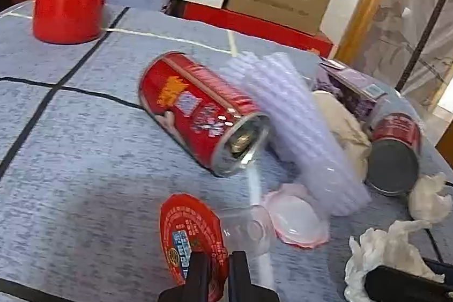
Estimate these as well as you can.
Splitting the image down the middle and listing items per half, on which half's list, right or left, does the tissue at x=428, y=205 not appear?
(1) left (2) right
1
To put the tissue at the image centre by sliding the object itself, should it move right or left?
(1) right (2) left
2
